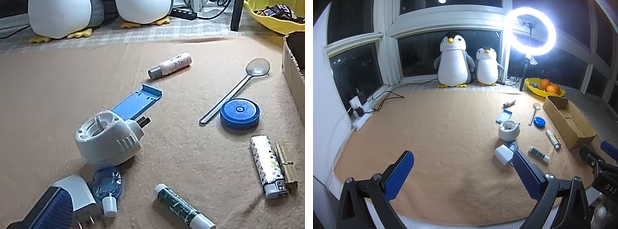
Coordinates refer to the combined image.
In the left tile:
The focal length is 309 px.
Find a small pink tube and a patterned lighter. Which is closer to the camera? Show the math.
Small pink tube: at (168, 65), depth ~ 46.7 cm
Patterned lighter: at (267, 166), depth ~ 30.7 cm
Depths: 30.7 < 46.7
Answer: patterned lighter
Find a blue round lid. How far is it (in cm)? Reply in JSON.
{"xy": [240, 114], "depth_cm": 37.2}
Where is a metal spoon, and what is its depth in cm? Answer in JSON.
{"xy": [236, 89], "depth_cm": 42.8}
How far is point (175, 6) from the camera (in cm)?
70.7
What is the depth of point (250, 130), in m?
0.37
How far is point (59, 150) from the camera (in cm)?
35.1
